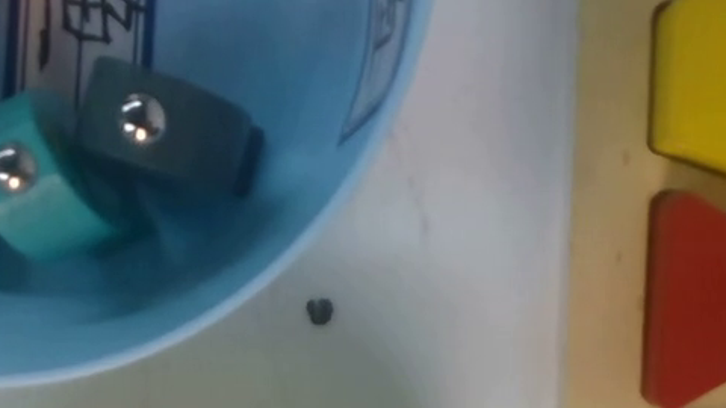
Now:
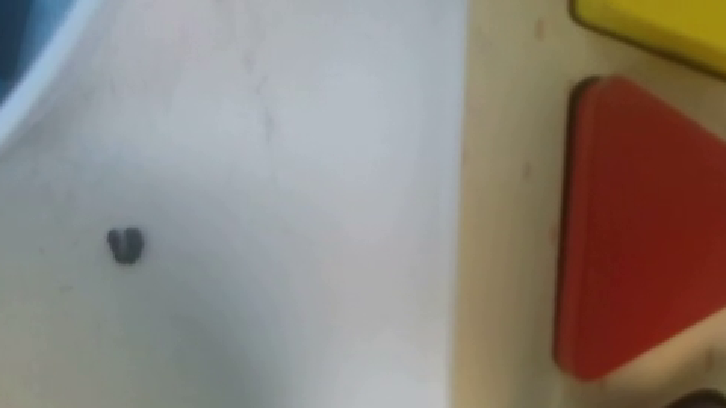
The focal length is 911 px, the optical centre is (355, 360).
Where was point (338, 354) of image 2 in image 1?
[474, 392]
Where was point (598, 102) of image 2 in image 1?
[670, 208]
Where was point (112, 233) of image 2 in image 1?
[310, 302]
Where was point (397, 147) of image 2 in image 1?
[519, 240]
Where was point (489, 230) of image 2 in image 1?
[589, 300]
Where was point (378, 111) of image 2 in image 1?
[506, 214]
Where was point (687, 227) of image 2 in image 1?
out of view
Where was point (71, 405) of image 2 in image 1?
out of view
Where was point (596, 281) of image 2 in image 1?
[672, 337]
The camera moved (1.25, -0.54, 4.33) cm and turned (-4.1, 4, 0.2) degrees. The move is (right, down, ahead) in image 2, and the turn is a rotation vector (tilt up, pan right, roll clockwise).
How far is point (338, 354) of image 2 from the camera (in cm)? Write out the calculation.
Same point in image 1: (474, 392)
Lens distortion: small
With the camera's turn undone = (474, 392) rotated by (4.1, -4, -0.2) degrees = (410, 326)
Parallax in x = 410 - 338 = 72 px
Pixels from centre = 410 - 355 = 55 px
Depth = (focal length * move right - pixels from centre * move ahead) / parallax = (911 * 1.25 - 55 * 4.33) / 72 = (1138.75 - 238.15) / 72 = 900.6 / 72 = 12.5 cm
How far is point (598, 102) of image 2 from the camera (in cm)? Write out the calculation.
Same point in image 1: (670, 208)
Lens distortion: small
With the camera's turn undone = (670, 208) rotated by (4.1, -4, -0.2) degrees = (604, 143)
Parallax in y = 143 - 102 = 41 px
Pixels from centre = 143 - 360 = -217 px
Depth = (focal length * move down - pixels from centre * move ahead) / parallax = (911 * (-0.54) - (-217) * 4.33) / 41 = (-491.94 - (-939.61)) / 41 = 447.67 / 41 = 10.9 cm
